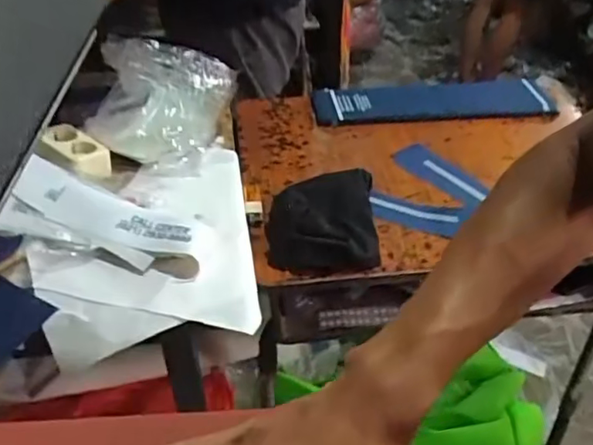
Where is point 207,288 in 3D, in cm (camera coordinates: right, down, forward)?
(-9.6, 7.1, 62.5)

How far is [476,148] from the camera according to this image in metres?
0.897

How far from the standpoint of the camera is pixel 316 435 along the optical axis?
1.103 ft

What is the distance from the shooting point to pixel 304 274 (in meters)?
0.701

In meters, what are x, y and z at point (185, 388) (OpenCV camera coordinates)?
(-0.186, 0.278, 0.977)

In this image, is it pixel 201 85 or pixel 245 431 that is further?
pixel 201 85

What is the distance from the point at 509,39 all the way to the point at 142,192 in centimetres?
211.8

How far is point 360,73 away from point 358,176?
78.95 inches

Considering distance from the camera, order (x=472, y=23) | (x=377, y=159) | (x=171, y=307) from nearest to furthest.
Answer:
(x=171, y=307), (x=377, y=159), (x=472, y=23)

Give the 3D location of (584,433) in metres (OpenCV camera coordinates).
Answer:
(0.628, 0.460, 1.229)

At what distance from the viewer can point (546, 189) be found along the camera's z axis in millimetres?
381

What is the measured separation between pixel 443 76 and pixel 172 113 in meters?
2.012

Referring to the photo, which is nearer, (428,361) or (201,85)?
(428,361)

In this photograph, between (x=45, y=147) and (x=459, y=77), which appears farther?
(x=459, y=77)

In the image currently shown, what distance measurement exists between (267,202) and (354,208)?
0.120m

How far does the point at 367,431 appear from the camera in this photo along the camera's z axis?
0.330 m

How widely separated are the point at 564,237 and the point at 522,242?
0.094 ft

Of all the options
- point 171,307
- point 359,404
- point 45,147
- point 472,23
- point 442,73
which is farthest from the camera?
point 442,73

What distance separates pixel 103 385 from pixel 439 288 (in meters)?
0.682

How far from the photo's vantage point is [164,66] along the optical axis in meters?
0.780

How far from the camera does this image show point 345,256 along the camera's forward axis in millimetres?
711

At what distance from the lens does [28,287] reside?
0.633 m

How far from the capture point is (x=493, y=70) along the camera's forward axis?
7.873 ft
